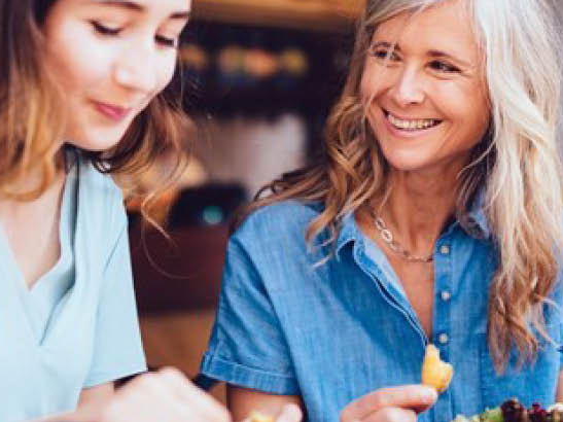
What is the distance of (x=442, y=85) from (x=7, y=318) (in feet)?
2.41

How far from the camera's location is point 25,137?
1.08 meters

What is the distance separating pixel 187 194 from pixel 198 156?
30.5 inches

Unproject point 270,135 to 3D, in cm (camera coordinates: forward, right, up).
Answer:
(784, -9, 58)

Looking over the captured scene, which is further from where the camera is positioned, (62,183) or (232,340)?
(232,340)

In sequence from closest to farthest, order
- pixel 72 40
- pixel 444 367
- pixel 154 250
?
pixel 72 40, pixel 444 367, pixel 154 250

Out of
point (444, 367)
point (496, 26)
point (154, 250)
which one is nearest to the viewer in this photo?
point (444, 367)

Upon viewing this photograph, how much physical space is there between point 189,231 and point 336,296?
186 inches

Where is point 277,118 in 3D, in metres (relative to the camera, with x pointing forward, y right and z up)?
(7.45, -0.03, 0.67)

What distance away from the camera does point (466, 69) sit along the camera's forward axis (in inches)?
60.6

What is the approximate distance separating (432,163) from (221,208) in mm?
5326

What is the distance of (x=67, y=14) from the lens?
107cm

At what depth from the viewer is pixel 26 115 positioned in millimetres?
1052

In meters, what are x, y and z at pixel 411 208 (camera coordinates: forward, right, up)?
(1.74, 0.22, 0.00)

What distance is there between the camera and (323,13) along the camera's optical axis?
24.4 feet

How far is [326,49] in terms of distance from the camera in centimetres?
752

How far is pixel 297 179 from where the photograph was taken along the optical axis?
6.02 feet

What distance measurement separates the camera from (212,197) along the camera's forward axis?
22.5 ft

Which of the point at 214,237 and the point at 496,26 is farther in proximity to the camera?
the point at 214,237

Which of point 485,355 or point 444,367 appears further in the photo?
point 485,355

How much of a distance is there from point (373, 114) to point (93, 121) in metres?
0.60

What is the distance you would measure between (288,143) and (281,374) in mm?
6377

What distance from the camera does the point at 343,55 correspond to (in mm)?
1885
